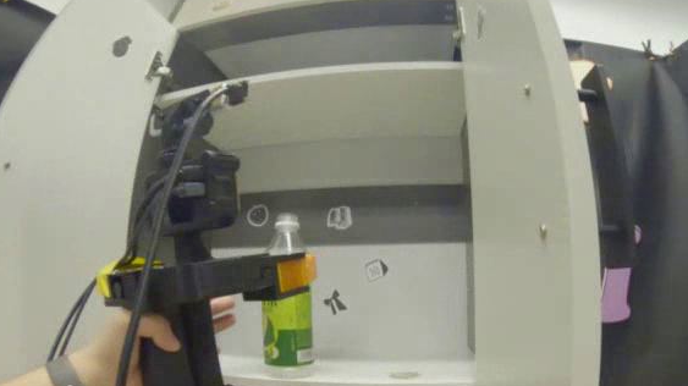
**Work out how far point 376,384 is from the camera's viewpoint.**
374 mm

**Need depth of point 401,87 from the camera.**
544 mm

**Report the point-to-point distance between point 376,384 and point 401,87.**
444 mm

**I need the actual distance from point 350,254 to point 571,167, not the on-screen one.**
571 mm

